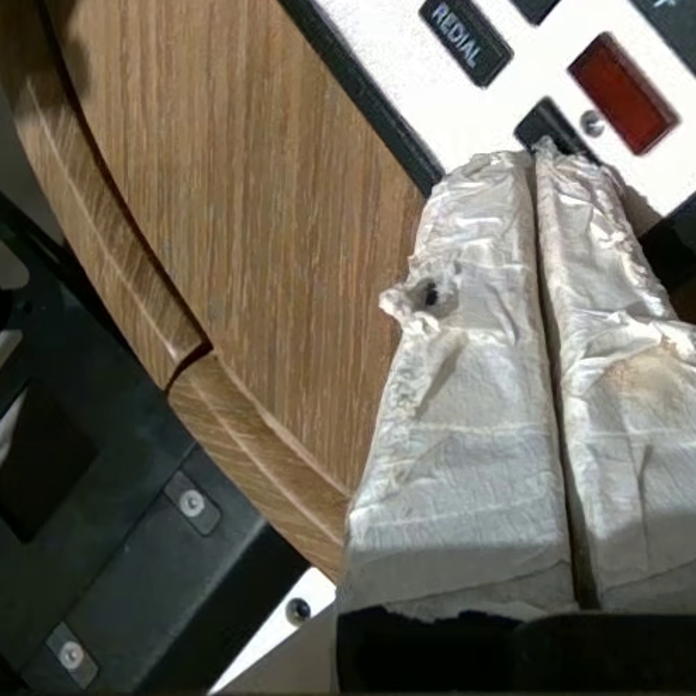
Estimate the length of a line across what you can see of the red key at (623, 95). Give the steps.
Real size ≈ 1.5 cm
Opposite edges: (587, 49), (659, 141)
Apparent size = √((659 − 587)² + (141 − 49)²) = 117 px
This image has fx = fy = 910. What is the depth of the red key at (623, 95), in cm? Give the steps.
Distance from the camera = focal length × real size ÷ apparent size = 910 × 1.5 ÷ 117 = 11.7 cm
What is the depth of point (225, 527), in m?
0.400
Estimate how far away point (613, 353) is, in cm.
8.9
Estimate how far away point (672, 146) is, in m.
0.115
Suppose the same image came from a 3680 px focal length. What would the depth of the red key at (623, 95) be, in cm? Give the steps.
Distance from the camera = focal length × real size ÷ apparent size = 3680 × 1.5 ÷ 117 = 47.2 cm
